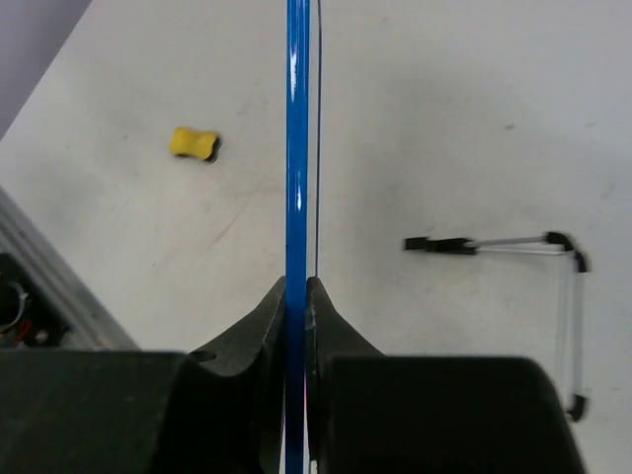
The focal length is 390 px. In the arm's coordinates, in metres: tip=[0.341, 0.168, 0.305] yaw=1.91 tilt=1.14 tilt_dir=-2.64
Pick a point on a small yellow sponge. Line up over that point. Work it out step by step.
Small yellow sponge: pixel (190, 142)
Going straight down, the gripper lands at: (396, 315)
Error right in the picture ~ -0.266 m
Error up in the picture ~ 0.231 m
Picture right, in the arm's axes = (cos(yaw), sin(yaw)) = (cos(1.91), sin(1.91)) = (-0.333, 0.943)
Picture up, in the arm's axes = (-sin(yaw), cos(yaw)) = (-0.943, -0.333)
Move = error right * picture right + error up * picture up = -0.266 * (-0.333, 0.943) + 0.231 * (-0.943, -0.333) = (-0.129, -0.328) m
New position = tip + move = (0.341, 0.168) + (-0.129, -0.328) = (0.212, -0.160) m
Distance to move = sqrt((-0.129)**2 + (-0.328)**2) = 0.352 m
Already lined up (within 0.02 m)? 0.352 >= 0.02, so no
